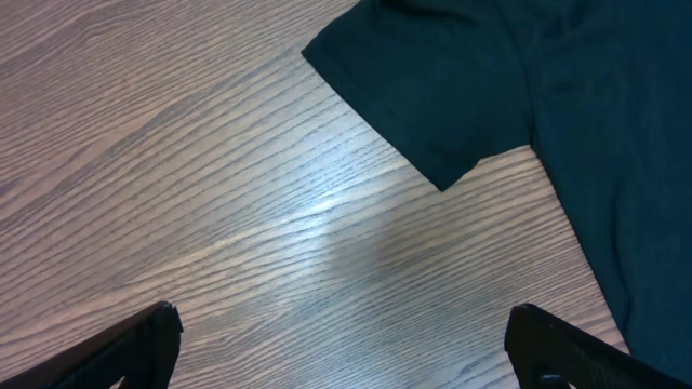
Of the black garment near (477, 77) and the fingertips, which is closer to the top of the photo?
the black garment near (477, 77)
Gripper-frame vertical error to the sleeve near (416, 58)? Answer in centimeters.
up 5.3
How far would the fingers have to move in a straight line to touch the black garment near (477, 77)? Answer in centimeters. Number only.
23.7
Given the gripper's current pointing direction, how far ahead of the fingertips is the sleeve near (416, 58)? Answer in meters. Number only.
0.218
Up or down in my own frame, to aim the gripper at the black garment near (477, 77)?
up
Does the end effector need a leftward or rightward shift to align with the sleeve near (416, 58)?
right
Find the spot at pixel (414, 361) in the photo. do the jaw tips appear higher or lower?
higher
